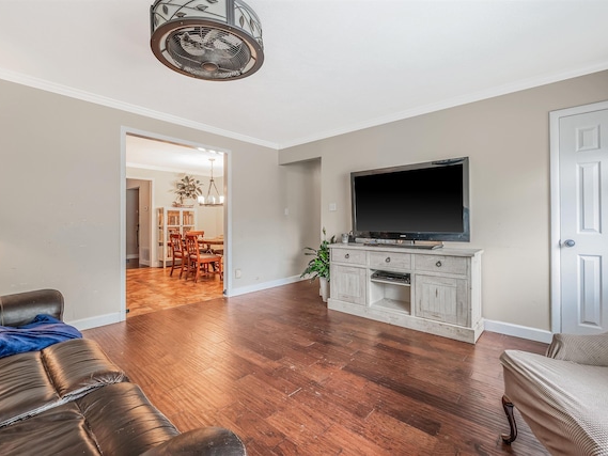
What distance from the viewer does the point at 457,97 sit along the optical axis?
10.2 feet

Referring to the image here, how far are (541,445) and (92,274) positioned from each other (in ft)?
12.7

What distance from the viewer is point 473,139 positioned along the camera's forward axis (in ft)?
10.0

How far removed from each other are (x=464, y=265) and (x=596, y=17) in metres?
1.98

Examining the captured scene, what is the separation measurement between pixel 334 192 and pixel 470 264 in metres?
2.06

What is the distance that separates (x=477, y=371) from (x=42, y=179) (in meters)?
4.24

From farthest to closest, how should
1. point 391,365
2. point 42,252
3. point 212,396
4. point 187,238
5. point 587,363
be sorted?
point 187,238 → point 42,252 → point 391,365 → point 212,396 → point 587,363

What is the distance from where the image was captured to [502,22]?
1.99 m

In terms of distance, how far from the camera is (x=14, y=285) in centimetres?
248

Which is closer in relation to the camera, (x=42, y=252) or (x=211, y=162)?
(x=42, y=252)

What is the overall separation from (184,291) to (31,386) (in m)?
3.57

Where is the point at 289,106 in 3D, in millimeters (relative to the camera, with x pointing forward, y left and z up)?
(3297, 188, 1453)

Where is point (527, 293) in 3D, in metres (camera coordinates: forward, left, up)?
(2.82, -2.17, -0.64)

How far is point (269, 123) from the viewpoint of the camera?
3871 millimetres

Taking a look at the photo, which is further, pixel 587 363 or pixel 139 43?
pixel 139 43

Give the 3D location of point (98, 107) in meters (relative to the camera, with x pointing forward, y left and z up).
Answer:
(2.97, 2.28, 1.34)

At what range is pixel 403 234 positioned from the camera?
3.30 m

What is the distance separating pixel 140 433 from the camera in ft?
2.85

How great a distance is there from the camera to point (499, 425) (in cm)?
160

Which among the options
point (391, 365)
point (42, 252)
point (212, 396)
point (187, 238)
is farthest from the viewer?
point (187, 238)

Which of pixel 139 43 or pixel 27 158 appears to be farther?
pixel 27 158

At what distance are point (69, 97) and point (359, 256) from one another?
3.61 metres

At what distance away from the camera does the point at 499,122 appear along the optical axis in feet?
9.60
